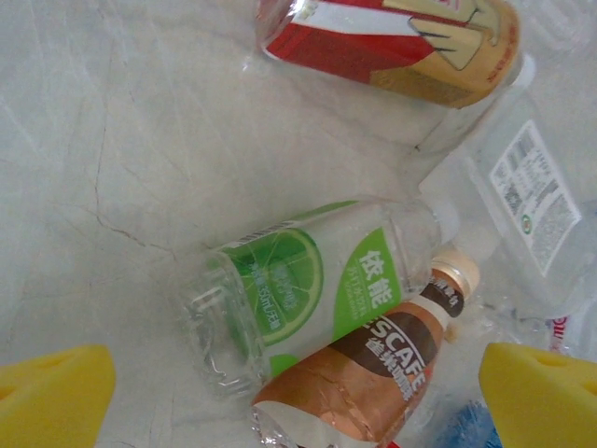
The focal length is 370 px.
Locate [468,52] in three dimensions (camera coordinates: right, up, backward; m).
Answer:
(0.093, 0.091, -0.192)

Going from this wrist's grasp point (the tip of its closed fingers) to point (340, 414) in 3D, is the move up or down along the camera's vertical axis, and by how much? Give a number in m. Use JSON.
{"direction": "down", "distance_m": 0.044}

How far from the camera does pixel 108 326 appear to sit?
167 mm

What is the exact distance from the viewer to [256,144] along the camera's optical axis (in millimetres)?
201

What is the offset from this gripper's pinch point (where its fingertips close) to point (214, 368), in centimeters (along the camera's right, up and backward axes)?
(-3.0, -1.8, -4.2)

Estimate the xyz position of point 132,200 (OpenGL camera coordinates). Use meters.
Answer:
(-0.076, 0.012, -0.173)

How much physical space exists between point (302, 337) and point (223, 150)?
0.104 metres

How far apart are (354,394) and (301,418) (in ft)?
0.084

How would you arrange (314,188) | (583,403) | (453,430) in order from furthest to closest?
(453,430) → (314,188) → (583,403)

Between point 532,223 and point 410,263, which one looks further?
point 532,223

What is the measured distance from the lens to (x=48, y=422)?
70 millimetres

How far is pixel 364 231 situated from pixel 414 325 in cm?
6.1

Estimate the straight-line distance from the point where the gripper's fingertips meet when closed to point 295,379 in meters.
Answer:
0.077

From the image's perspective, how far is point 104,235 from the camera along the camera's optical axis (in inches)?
6.58

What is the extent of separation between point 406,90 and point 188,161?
0.133 meters

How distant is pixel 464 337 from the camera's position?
27.1 cm

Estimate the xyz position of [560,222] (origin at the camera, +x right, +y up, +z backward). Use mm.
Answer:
(179, 2, -244)

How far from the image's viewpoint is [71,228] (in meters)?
0.161

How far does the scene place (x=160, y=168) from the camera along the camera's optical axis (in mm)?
179

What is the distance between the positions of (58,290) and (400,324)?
6.30 inches

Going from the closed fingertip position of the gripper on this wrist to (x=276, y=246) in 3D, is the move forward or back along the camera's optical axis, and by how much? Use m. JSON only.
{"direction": "forward", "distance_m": 0.057}

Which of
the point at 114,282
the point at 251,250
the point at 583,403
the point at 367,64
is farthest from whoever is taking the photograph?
the point at 367,64

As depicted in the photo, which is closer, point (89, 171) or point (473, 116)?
point (89, 171)

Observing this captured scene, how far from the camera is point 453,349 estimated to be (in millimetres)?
266

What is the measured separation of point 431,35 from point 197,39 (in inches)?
4.62

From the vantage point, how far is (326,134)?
221mm

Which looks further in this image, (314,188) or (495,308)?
(495,308)
